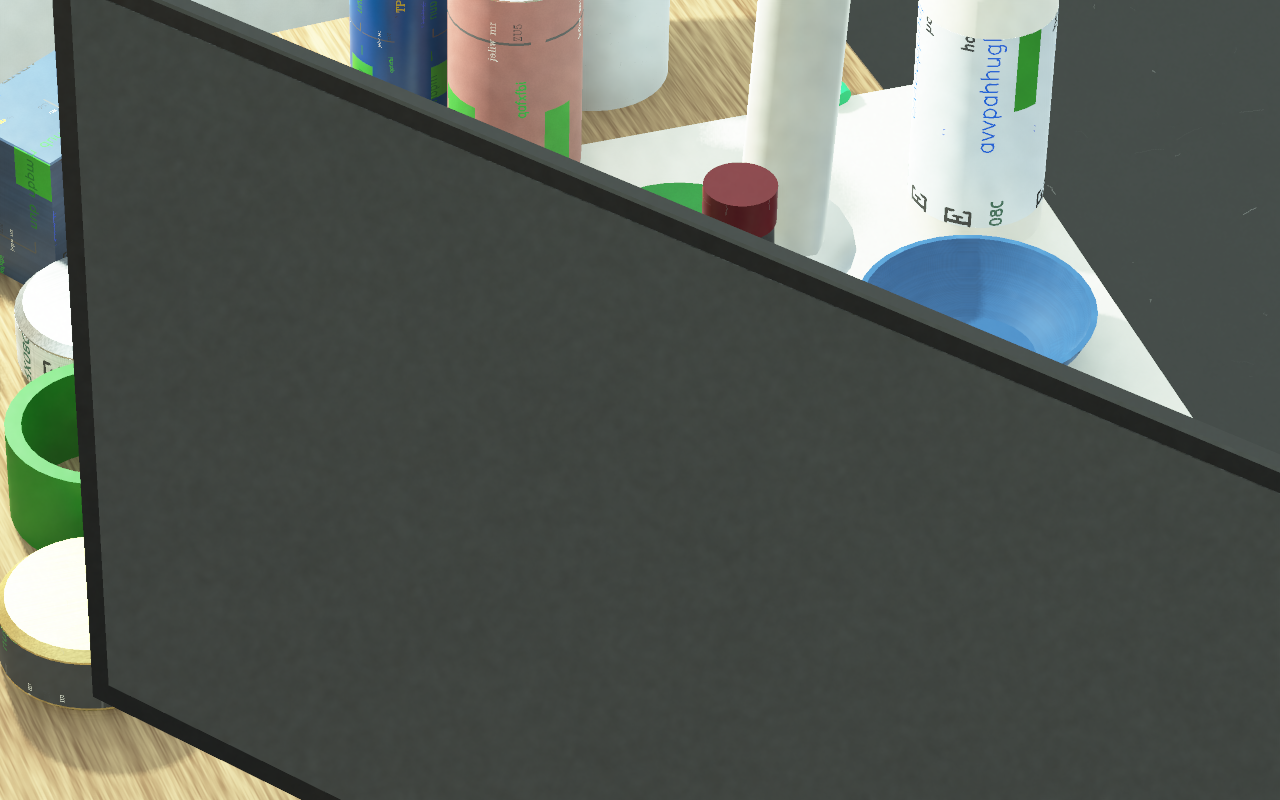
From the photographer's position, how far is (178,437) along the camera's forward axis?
1.991 meters

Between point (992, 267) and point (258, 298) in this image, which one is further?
point (992, 267)

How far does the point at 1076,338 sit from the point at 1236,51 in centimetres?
179.1

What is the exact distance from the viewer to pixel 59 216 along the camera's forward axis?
8.219 ft

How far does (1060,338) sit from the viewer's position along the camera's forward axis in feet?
8.220

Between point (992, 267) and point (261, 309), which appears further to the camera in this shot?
point (992, 267)

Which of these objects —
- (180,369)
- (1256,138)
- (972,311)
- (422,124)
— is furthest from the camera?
(1256,138)

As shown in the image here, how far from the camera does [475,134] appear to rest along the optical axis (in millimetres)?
1811

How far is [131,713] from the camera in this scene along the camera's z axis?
6.890ft

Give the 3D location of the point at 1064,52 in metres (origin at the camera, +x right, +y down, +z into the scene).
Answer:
(0.339, -0.278, 4.238)

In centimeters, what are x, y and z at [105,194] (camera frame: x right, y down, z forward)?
(-19.6, -7.5, 194.2)

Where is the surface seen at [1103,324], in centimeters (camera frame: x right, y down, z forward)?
(22.2, -3.6, 253.6)

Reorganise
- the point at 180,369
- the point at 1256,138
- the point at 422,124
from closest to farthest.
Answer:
the point at 422,124 → the point at 180,369 → the point at 1256,138

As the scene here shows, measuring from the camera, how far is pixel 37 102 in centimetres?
252.2

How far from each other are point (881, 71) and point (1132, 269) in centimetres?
31.5

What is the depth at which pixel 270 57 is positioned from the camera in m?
1.851

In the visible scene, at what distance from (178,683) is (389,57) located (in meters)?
0.615

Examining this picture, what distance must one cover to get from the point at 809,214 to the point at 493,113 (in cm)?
25.8

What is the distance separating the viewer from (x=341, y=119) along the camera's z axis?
1846 millimetres

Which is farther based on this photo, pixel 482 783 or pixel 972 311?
pixel 972 311

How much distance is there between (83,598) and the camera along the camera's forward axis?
2.310 m

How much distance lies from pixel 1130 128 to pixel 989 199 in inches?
63.63

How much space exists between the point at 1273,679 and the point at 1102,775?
93mm
